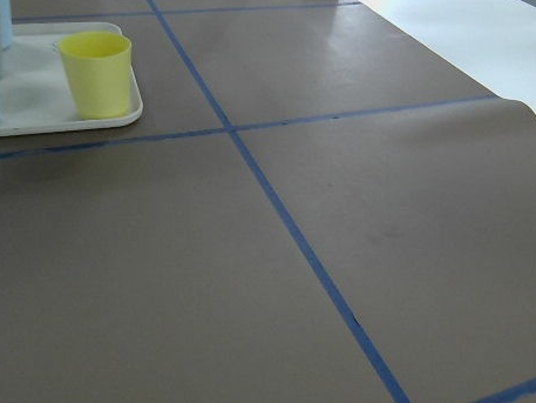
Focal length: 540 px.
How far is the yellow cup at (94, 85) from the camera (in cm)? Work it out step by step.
True size ~ 9.8 cm
Opposite edges: (94, 31), (94, 118)
Apparent size = 118 - 31 = 87 px
Depth = focal length * true size / apparent size = 540 * 9.8 / 87 = 60.8 cm
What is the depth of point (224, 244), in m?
0.478
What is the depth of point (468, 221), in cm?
53.4
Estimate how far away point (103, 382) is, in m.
0.361
